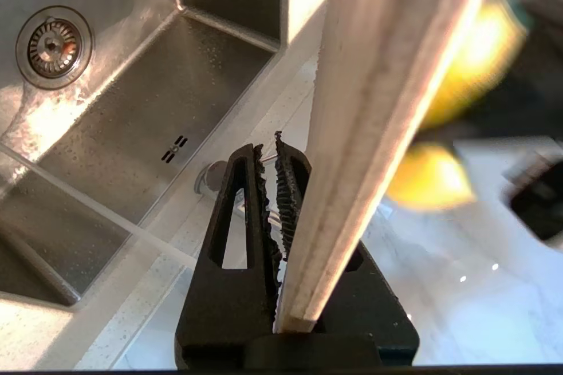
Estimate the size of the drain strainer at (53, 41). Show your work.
Real span ≈ 11.2 cm
Opposite edges: (53, 6), (53, 89)
Span in the image = 89 - 6 = 83 px
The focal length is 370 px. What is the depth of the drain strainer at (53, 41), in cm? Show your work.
Distance from the camera = focal length * real span / span in the image = 370 * 11.2 / 83 = 49.9 cm
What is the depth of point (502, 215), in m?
0.560
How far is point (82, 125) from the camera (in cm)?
57.5
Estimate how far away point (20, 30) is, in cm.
45.2
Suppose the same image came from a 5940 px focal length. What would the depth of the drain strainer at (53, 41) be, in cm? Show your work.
Distance from the camera = focal length * real span / span in the image = 5940 * 11.2 / 83 = 801.5 cm
